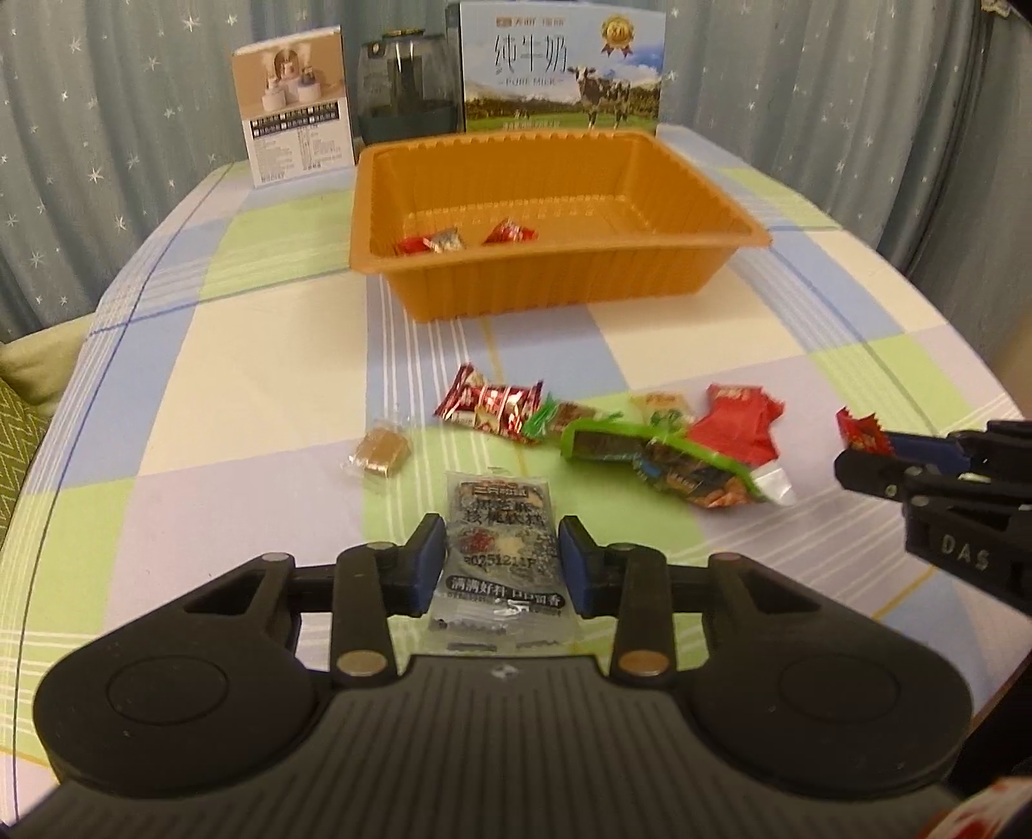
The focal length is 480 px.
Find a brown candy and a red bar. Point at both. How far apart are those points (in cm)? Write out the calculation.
Brown candy: pixel (381, 452), depth: about 22.5 cm
Red bar: pixel (491, 404), depth: about 24.0 cm
Offset across the image: about 5.7 cm
Depth offset = 24.0 - 22.5 = 1.5 cm
Total distance = sqrt(offset across the image^2 + depth offset^2) = sqrt(5.7^2 + 1.5^2) = 5.9 cm
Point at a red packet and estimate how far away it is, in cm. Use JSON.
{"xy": [742, 420], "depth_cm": 21.3}
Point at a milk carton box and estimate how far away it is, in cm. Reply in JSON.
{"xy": [562, 65], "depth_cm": 49.0}
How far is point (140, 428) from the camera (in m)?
0.244
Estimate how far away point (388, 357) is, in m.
0.286
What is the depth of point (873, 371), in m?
0.278
